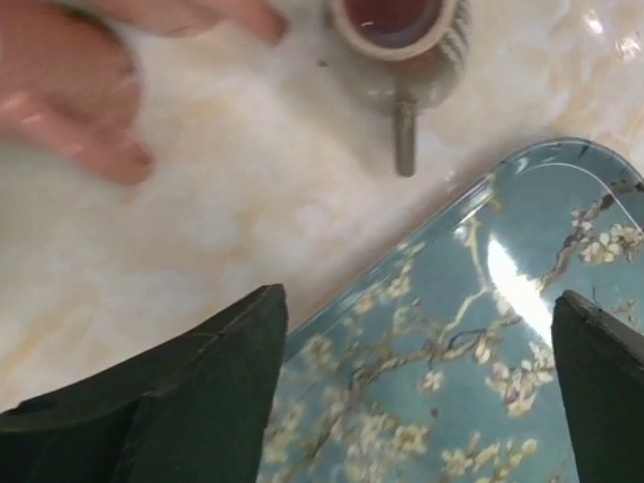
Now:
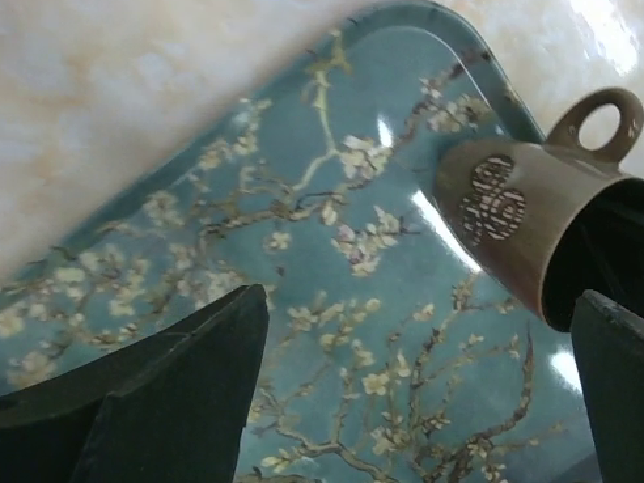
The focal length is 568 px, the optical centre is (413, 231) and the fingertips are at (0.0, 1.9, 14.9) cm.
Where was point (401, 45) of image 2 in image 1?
[550, 180]
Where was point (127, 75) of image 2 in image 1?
[288, 225]
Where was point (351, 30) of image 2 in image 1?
[502, 171]
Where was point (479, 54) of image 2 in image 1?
[632, 185]
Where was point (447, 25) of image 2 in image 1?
[596, 159]
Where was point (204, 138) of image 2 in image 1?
[359, 281]
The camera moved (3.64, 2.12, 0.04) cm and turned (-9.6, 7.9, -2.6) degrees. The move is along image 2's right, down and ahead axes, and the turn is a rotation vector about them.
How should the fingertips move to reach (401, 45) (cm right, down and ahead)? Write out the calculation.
Match in image 1: (550, 180)
Lens distortion: small
Without the rotation = (550, 180) rotated by (9.6, -7.9, 2.6) degrees = (476, 89)
Disparity in x = 476 - 401 = 75 px
Pixels from centre = 476 - 413 = 63 px
Depth = (focal length * move right - pixels from centre * move ahead) / disparity = (568 * 3.64 - 63 * 0.04) / 75 = (2067.52 - 2.52) / 75 = 2065 / 75 = 27.5 cm
Right of the camera = (x - centre x) * depth / focal length = (401 - 413) * 27.5 / 568 = -0.6 cm
Down from the camera = (y - centre y) * depth / focal length = (45 - 231) * 27.5 / 568 = -9.0 cm
Offset = (right, down, depth) - fingertips = (-0.6, -9.0, 27.5) - (0.0, 1.9, 14.9) = (-0.6, -10.9, 12.6) cm
Between the fingers? no
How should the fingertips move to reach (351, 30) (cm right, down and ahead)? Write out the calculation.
Match in image 1: (502, 171)
Lens distortion: small
Without the rotation = (502, 171) rotated by (9.6, -7.9, 2.6) degrees = (429, 76)
Disparity in x = 429 - 351 = 78 px
Pixels from centre = 429 - 413 = 16 px
Depth = (focal length * move right - pixels from centre * move ahead) / disparity = (568 * 3.64 - 16 * 0.04) / 78 = (2067.52 - 0.64) / 78 = 2066.88 / 78 = 26.5 cm
Right of the camera = (x - centre x) * depth / focal length = (351 - 413) * 26.5 / 568 = -2.9 cm
Down from the camera = (y - centre y) * depth / focal length = (30 - 231) * 26.5 / 568 = -9.4 cm
Offset = (right, down, depth) - fingertips = (-2.9, -9.4, 26.5) - (0.0, 1.9, 14.9) = (-2.9, -11.3, 11.6) cm
Between the fingers? no
